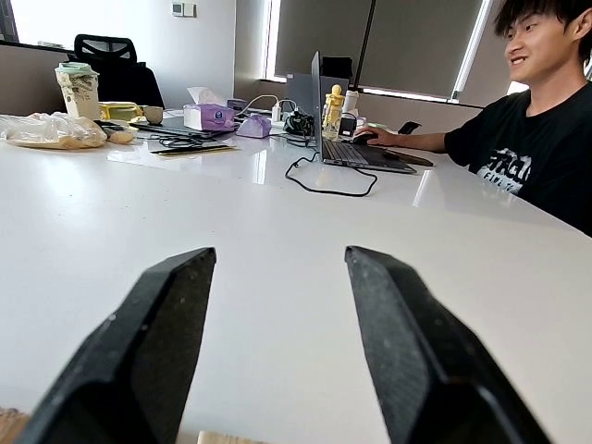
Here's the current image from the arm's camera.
(1) What's the camera's distance to the spot at pixel 548,217? Reply in plain English.
Solution: Somewhere near 54.8 centimetres.
(2) How far is the spot at pixel 506,143 from where the picture was taken? Reply in plain English.
Solution: Roughly 76.6 centimetres from the viewpoint.
(3) distance camera the spot at pixel 161,114
Reply in plain English.
Solution: It's roughly 87.6 centimetres from the lens.
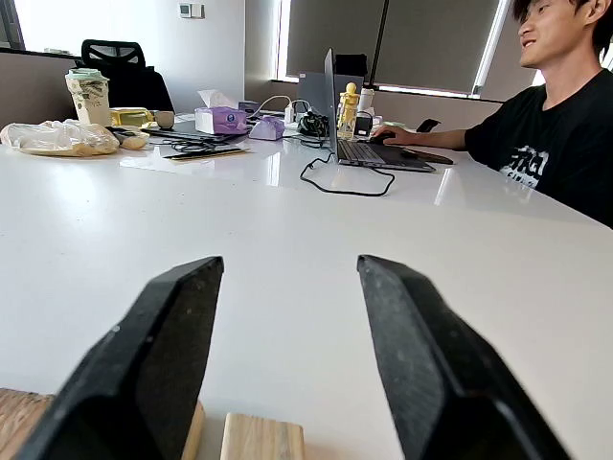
(4) What's the camera's distance to the spot at pixel 515,175? Reply in plain English.
Solution: Somewhere near 79.0 centimetres.
(5) How far is the spot at pixel 285,433 from where the picture was taken? Reply in plain English.
Solution: Roughly 12.3 centimetres from the viewpoint.
(6) distance camera the spot at pixel 557,103
Reply in plain English.
Solution: It's roughly 71.5 centimetres from the lens.
